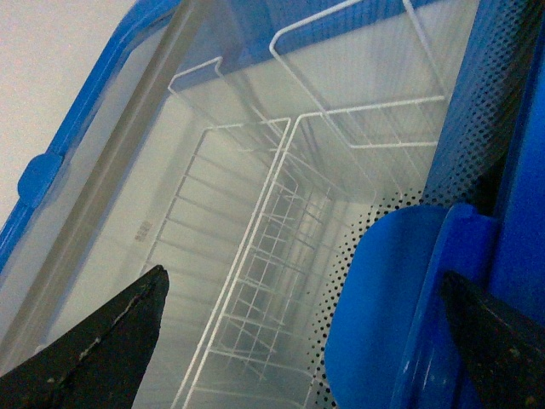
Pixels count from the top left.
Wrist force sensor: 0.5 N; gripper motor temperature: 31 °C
Query: Tell me how far into the scene pixel 346,177 sits, measured from the camera. Report lengths in centimetres. No need to be exact. Digits only.
Result: 53
Query: closer to camera: pixel 340,197 or pixel 306,37?
Result: pixel 306,37
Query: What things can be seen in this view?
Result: A white wire rack, blue objects, clear plastic with a blue edge, a perforated surface and dark gripper fingers.
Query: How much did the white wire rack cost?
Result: Can't tell from the photo.
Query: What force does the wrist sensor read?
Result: 0.5 N
Query: is the camera less than 8.1 cm away from the point at 383,307
Result: No
Query: Which is at less depth: pixel 136,314 or pixel 370,188?
Result: pixel 136,314
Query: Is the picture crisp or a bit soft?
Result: A bit soft and grainy.
